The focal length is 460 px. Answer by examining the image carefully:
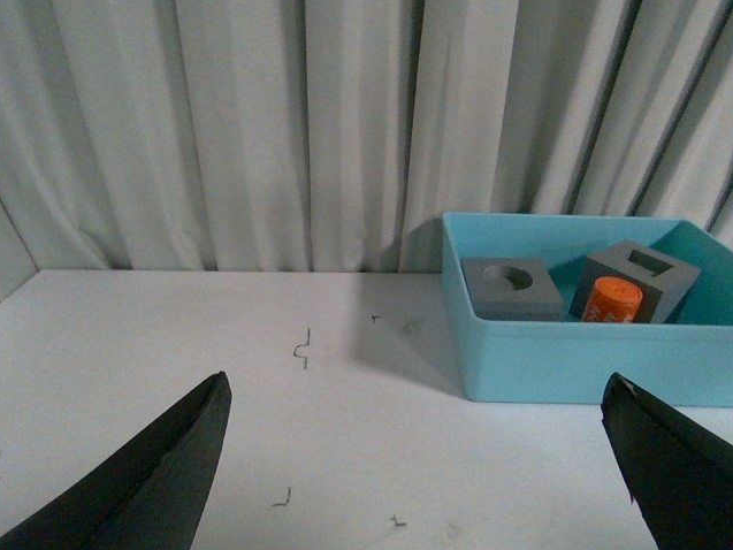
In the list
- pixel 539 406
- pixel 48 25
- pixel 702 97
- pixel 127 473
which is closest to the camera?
pixel 127 473

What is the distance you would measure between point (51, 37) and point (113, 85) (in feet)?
0.254

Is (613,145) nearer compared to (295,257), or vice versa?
(613,145)

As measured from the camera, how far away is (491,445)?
1.327 feet

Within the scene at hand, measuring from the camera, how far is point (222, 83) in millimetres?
501

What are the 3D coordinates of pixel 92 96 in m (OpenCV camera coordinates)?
(-0.302, -0.197, 0.504)

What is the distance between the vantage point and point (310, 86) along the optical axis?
0.508 metres

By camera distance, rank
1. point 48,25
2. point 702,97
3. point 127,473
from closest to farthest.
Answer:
point 127,473 → point 48,25 → point 702,97

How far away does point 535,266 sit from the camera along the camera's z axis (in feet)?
1.651

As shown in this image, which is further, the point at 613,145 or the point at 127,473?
the point at 613,145

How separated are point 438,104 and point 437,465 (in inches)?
14.55

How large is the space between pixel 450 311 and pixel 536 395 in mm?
139

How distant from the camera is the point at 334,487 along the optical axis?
14.49 inches

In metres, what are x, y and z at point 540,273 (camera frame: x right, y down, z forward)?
(0.186, -0.002, 0.492)

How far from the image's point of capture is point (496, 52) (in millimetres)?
489

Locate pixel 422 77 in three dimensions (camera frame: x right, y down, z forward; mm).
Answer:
(61, -213, 497)

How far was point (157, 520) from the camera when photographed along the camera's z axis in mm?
72

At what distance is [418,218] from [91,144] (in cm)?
41.1

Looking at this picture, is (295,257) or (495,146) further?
(295,257)

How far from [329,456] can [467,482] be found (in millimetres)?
118

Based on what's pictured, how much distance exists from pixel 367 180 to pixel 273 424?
31.0cm

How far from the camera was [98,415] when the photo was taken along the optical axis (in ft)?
1.408

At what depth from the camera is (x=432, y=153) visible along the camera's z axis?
1.775 ft
